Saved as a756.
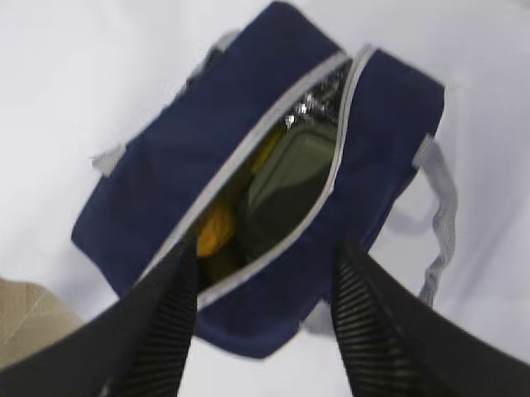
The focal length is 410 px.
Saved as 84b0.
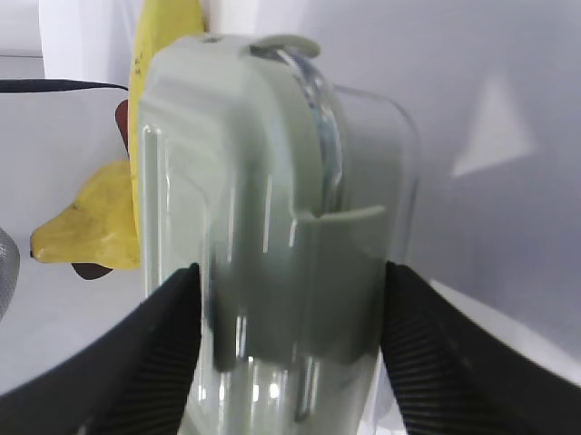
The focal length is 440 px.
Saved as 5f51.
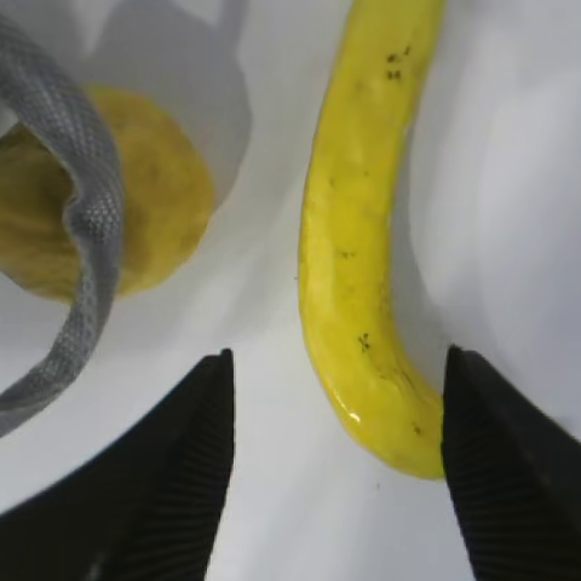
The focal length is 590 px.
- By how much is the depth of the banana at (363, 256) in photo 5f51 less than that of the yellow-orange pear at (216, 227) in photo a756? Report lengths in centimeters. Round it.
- 12 cm.
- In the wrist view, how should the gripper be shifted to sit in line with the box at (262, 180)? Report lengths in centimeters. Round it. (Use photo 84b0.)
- Left by 1 cm, up by 4 cm.
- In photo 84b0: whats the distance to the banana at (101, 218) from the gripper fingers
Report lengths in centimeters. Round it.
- Around 19 cm.
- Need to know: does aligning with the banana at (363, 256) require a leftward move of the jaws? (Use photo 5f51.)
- No.
